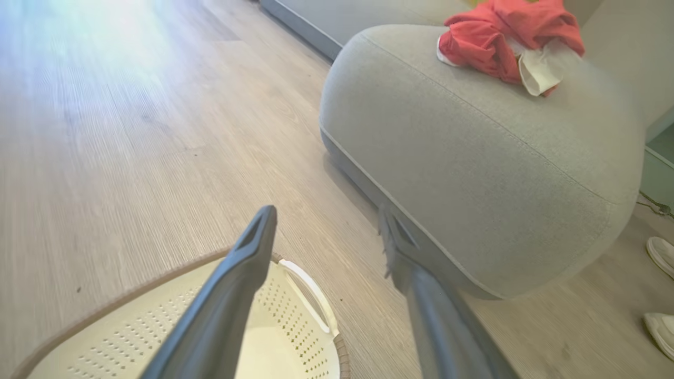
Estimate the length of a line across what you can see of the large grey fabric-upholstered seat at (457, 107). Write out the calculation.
True span ≈ 52.5 cm
Opposite edges: (367, 29), (612, 243)
Span in pixels = sqrt((612 - 367)^2 + (243 - 29)^2) = 325 px
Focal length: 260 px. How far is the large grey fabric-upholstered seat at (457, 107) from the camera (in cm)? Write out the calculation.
Distance = focal length * true span / span in pixels = 260 * 52.5 / 325 = 42.0 cm
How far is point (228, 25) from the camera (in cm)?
121.5
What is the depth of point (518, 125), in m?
0.357
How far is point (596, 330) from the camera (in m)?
0.569
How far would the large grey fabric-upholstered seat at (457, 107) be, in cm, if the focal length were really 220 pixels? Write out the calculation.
Distance = focal length * true span / span in pixels = 220 * 52.5 / 325 = 35.5 cm
